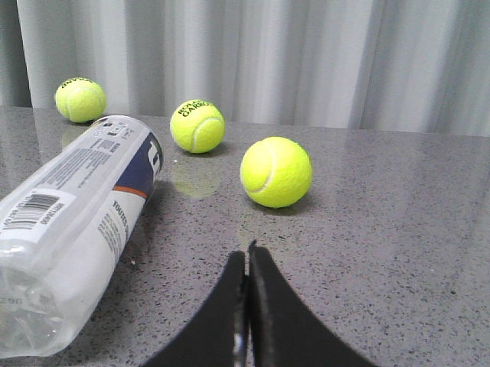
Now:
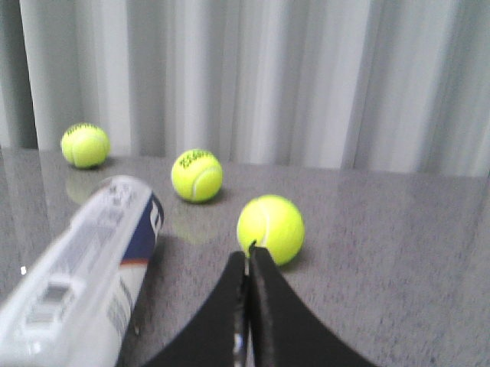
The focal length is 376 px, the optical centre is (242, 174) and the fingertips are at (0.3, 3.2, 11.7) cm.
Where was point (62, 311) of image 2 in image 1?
[47, 216]
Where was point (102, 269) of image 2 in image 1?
[93, 186]
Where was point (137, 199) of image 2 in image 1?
[134, 133]
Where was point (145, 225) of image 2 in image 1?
[143, 158]
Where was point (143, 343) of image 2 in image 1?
[140, 272]
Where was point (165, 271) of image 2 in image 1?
[164, 210]
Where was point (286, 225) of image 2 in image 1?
[293, 164]
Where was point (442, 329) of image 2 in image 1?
[461, 265]
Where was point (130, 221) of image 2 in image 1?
[126, 150]
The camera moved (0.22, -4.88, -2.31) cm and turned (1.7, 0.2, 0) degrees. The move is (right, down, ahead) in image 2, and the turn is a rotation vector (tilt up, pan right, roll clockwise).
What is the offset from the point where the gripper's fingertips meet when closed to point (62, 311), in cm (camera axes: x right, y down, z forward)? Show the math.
In image 1: (47, 216)
Lens distortion: small
Without the rotation = (47, 216) rotated by (-1.7, -0.2, 0) degrees = (45, 227)
Disparity in y = 227 − 311 = -84 px
Pixels from centre = 227 − 174 = 53 px
Depth = (focal length × move down − pixels from centre × move ahead) ÷ disparity = (376 × (-4.88) − 53 × (-2.31)) ÷ (-84) = (-1834.88 − (-122.43)) ÷ (-84) = -1712.45 ÷ (-84) = 20.4 cm
Right of the camera = (x − centre x) × depth ÷ focal length = (62 − 242) × 20.4 ÷ 376 = -9.8 cm
Down from the camera = (y − centre y) × depth ÷ focal length = (311 − 174) × 20.4 ÷ 376 = 7.4 cm
From the fingertips = (right, down, depth) − fingertips = (-9.8, 7.4, 20.4) − (0.3, 3.2, 11.7) = (-10.1, 4.2, 8.7) cm
If I closed now, would that point be between the fingertips? no
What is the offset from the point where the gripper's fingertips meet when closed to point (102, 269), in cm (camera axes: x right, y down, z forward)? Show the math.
In image 1: (93, 186)
Lens distortion: small
Without the rotation = (93, 186) rotated by (-1.7, -0.2, 0) degrees = (91, 197)
Disparity in y = 197 − 269 = -72 px
Pixels from centre = 197 − 174 = 23 px
Depth = (focal length × move down − pixels from centre × move ahead) ÷ disparity = (376 × (-4.88) − 23 × (-2.31)) ÷ (-72) = (-1834.88 − (-53.13)) ÷ (-72) = -1781.75 ÷ (-72) = 24.7 cm
Right of the camera = (x − centre x) × depth ÷ focal length = (102 − 242) × 24.7 ÷ 376 = -9.2 cm
Down from the camera = (y − centre y) × depth ÷ focal length = (269 − 174) × 24.7 ÷ 376 = 6.2 cm
From the fingertips = (right, down, depth) − fingertips = (-9.2, 6.2, 24.7) − (0.3, 3.2, 11.7) = (-9.5, 3.0, 13.0) cm
If I closed now, would that point be between the fingertips? no
